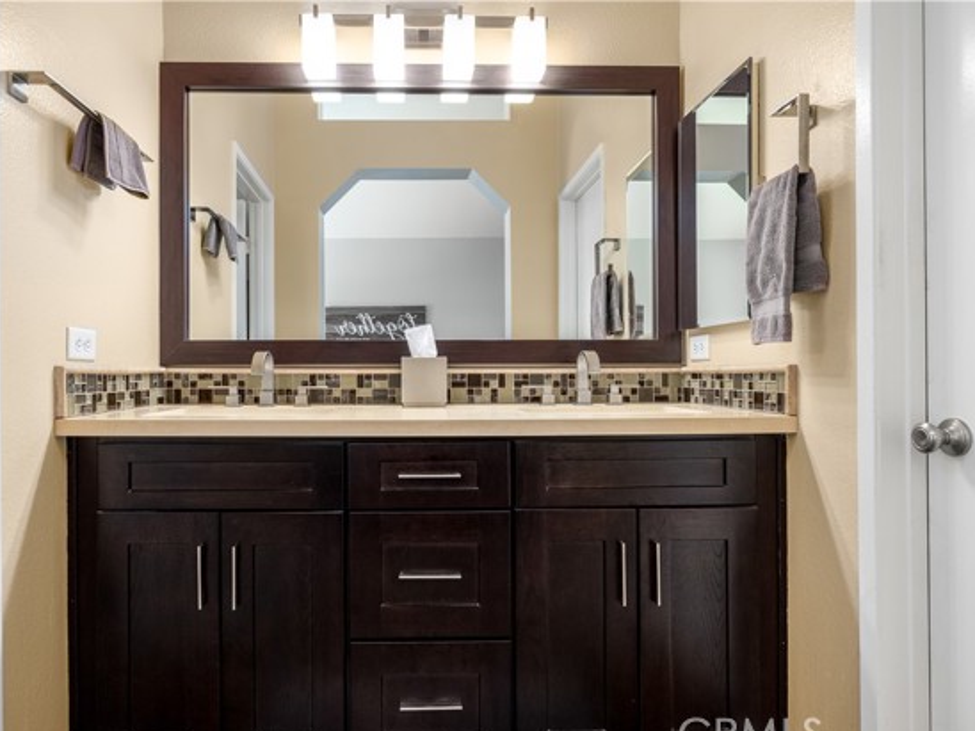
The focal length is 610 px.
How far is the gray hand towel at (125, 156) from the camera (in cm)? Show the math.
Edges: (101, 115), (148, 198)
Physical size ~ 23.9 cm
Size in the image = sqrt((148 - 101)**2 + (198 - 115)**2) = 95 px
Depth = focal length * physical size / size in the image = 610 * 23.9 / 95 = 153.5 cm
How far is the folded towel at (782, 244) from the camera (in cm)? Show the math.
Edges: (788, 169), (787, 342)
Physical size ~ 37.3 cm
Size in the image = sqrt((788 - 787)**2 + (342 - 169)**2) = 173 px
Depth = focal length * physical size / size in the image = 610 * 37.3 / 173 = 131.5 cm
